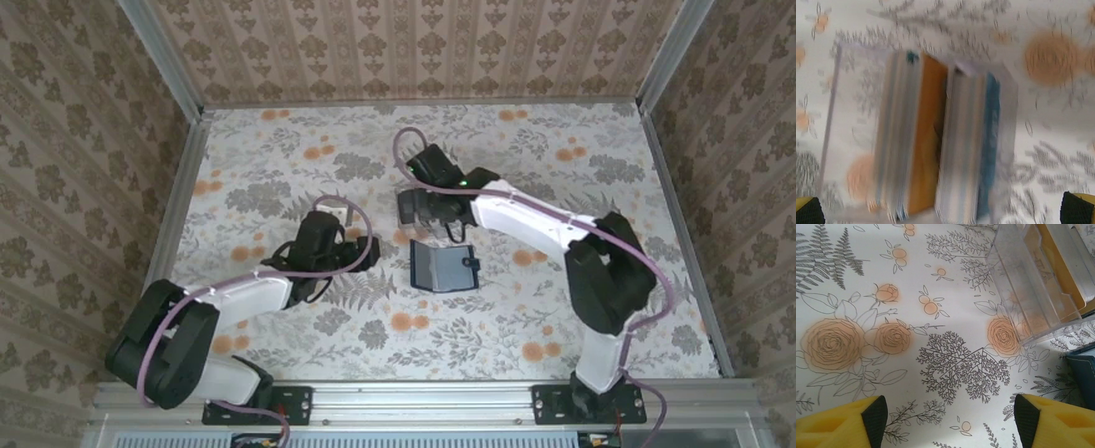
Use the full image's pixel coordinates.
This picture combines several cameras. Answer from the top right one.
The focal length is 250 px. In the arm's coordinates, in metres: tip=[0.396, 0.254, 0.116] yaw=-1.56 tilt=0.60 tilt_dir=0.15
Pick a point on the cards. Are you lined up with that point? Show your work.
Cards: at (925, 132)
Going straight down, the gripper lands at: (948, 189)
Offset right in the picture ~ -0.012 m
Offset up in the picture ~ 0.031 m
Picture right, in the arm's axes = (cos(yaw), sin(yaw)) = (cos(-1.56), sin(-1.56)) = (0.011, -1.000)
Picture up, in the arm's axes = (-sin(yaw), cos(yaw)) = (1.000, 0.011)
Move = offset right * picture right + offset up * picture up = -0.012 * (0.011, -1.000) + 0.031 * (1.000, 0.011) = (0.031, 0.012) m
Target = tip + move = (0.396, 0.254) + (0.031, 0.012) = (0.427, 0.266) m
Distance to move = sqrt(0.031**2 + 0.012**2) = 0.033 m
Lined up (within 0.02 m)? 0.033 >= 0.02, so no
